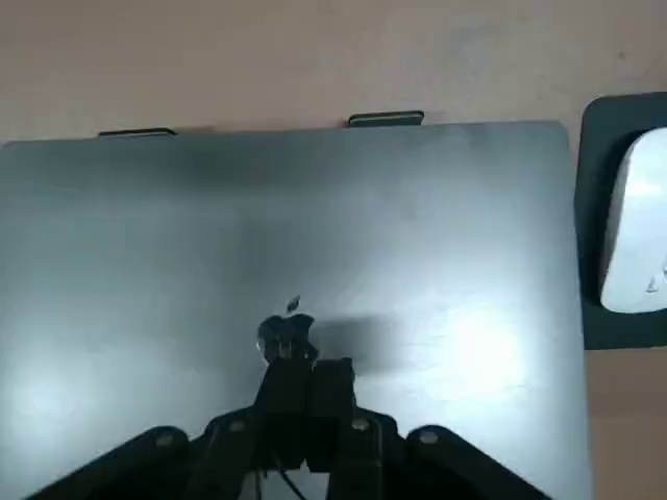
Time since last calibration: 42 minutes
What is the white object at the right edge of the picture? It is a computer mouse.
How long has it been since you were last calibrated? 42 minutes.
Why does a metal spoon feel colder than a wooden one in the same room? Metal conducts heat away from your hand faster than wood does.
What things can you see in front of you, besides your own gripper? A closed laptop, a computer mouse, a dark mouse pad and a table.
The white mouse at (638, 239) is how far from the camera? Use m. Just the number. 0.227
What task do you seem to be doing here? My gripper is over a closed laptop, but it isn't clear exactly what the task is.
